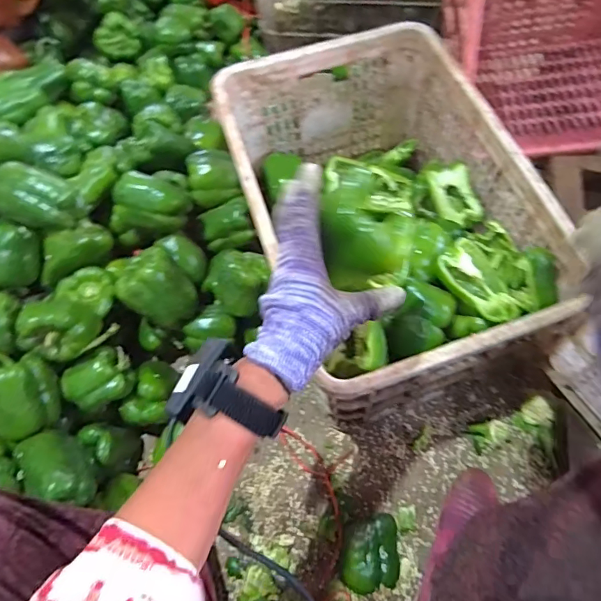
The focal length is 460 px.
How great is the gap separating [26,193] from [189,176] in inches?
9.68

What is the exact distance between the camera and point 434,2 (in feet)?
3.078

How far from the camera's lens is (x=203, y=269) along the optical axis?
31.39 inches

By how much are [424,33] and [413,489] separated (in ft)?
2.321

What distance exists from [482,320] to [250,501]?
44.3 cm

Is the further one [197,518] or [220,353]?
[220,353]

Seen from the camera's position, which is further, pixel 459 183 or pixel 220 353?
pixel 459 183

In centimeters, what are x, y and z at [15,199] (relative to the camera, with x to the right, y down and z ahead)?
(-38.4, -13.9, 65.0)

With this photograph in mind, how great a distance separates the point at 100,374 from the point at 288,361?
0.422 metres

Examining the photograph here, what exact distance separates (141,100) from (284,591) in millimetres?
953

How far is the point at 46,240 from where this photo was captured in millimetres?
692

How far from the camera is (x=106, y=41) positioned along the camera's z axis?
1.029 m

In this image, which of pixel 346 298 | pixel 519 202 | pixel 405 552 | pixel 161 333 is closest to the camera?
pixel 346 298

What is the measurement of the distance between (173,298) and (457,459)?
0.497 metres

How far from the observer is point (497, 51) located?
90.4 centimetres

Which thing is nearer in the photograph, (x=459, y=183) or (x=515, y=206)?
(x=515, y=206)

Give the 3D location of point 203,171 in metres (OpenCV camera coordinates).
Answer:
(-0.163, -0.222, 0.791)

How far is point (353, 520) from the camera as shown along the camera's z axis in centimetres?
68.6

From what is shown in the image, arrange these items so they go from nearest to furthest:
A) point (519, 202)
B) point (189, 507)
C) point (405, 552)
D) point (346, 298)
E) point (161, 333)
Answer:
point (189, 507) → point (346, 298) → point (519, 202) → point (405, 552) → point (161, 333)

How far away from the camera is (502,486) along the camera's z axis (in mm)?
694

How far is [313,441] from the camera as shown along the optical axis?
74.8 centimetres

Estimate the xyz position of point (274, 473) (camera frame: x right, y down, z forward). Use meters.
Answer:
(-0.037, 0.264, 0.734)

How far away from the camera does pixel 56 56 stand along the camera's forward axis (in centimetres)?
109.8
